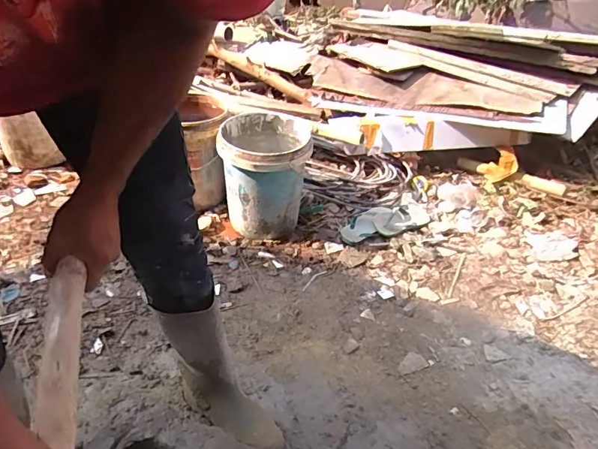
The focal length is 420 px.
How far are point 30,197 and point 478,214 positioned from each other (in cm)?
176.6

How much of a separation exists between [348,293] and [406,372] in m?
0.29

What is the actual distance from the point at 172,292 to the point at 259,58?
6.722 feet

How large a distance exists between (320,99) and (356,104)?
204 millimetres

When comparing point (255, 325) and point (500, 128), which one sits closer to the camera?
point (255, 325)

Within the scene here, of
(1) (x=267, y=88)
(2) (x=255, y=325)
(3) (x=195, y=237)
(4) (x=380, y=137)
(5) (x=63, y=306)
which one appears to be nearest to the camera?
(5) (x=63, y=306)

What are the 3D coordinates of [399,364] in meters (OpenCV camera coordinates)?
(0.269, 0.374, 1.129)

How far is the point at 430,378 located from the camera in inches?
43.35

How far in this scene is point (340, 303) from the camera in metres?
1.28

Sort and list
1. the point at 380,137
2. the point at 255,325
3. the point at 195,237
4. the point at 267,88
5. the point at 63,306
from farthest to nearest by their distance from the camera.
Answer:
the point at 267,88
the point at 380,137
the point at 255,325
the point at 195,237
the point at 63,306

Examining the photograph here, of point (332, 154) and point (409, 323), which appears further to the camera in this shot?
point (332, 154)

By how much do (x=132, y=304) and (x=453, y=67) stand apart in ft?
5.64

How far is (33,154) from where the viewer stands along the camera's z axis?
1770mm

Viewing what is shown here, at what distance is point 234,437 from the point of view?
0.80m

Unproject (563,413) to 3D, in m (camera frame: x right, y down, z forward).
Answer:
(0.642, 0.458, 1.026)

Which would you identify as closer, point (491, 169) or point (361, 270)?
point (361, 270)

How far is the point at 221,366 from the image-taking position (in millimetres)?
855

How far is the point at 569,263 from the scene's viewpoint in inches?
58.45

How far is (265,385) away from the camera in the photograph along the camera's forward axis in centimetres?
103.6

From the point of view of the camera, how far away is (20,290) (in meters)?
1.23

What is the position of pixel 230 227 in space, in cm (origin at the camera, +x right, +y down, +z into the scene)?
(-25.1, 1.2, 154.9)

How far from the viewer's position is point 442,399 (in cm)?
105.2

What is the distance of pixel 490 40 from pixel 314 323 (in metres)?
1.65
